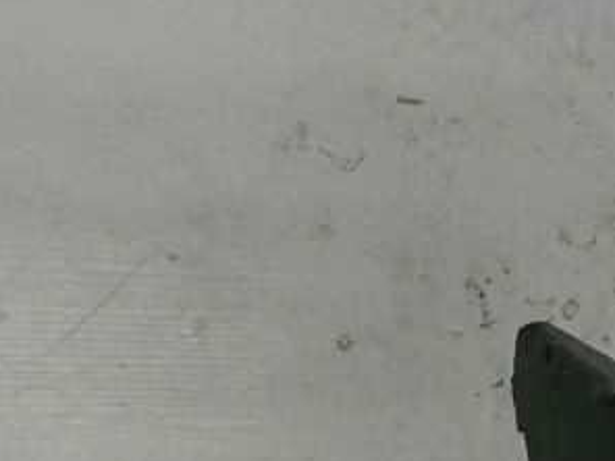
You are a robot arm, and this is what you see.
> Depth to the spot at pixel 84,104, please.
about 0.365 m
> depth from camera for the spot at pixel 146,250
about 0.356 m
> The spot at pixel 418,21 further away than the spot at pixel 248,393?
yes
> How far is the spot at pixel 129,117 from where the picture was taken?
about 0.367 m
> Estimate depth: the spot at pixel 115,152.
about 0.363 m
> For this image, determine the depth of the spot at pixel 474,385.
about 0.368 m
